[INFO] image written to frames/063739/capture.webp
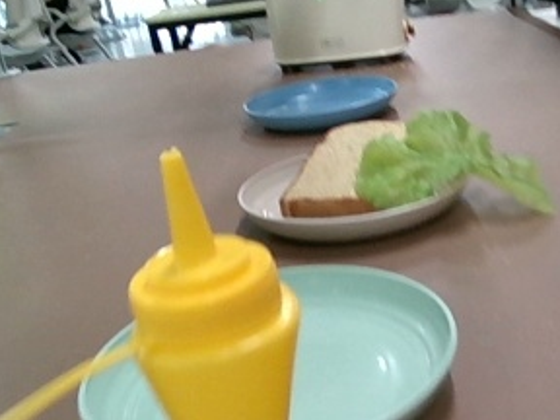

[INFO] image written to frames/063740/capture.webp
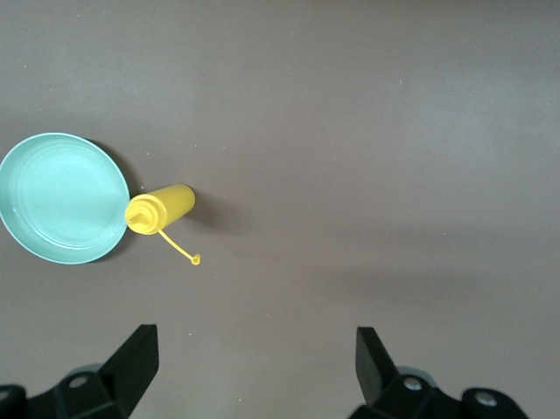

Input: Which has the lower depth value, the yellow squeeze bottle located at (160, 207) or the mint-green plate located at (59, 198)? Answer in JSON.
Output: {"estimate": "yellow squeeze bottle"}
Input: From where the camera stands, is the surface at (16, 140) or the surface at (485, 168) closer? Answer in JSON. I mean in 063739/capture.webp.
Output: {"estimate": "surface at (485, 168)"}
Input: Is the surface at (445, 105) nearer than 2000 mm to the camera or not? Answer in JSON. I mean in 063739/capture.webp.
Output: {"estimate": true}
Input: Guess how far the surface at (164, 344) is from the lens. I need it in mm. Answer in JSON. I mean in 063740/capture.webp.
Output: {"estimate_mm": 572}
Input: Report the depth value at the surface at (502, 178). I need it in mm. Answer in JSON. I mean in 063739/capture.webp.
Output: {"estimate_mm": 589}
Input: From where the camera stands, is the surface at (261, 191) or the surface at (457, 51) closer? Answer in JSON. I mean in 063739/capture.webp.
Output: {"estimate": "surface at (261, 191)"}
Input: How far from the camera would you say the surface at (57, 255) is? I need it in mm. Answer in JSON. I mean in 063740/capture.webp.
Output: {"estimate_mm": 520}
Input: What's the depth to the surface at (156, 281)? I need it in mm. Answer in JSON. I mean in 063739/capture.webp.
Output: {"estimate_mm": 197}
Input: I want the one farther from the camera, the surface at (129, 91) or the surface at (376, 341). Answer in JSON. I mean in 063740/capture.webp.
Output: {"estimate": "surface at (129, 91)"}
